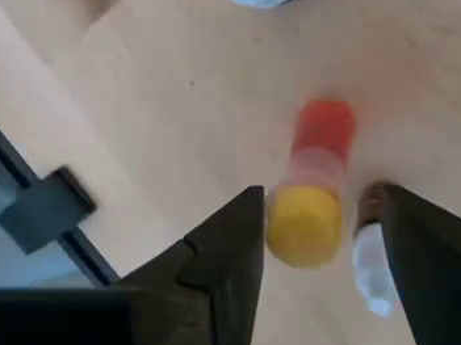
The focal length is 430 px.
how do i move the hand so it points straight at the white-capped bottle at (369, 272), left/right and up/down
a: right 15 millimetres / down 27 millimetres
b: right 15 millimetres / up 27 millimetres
a

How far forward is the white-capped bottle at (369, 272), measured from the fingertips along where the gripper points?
6 millimetres

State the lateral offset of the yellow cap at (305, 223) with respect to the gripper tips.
Left 5 millimetres

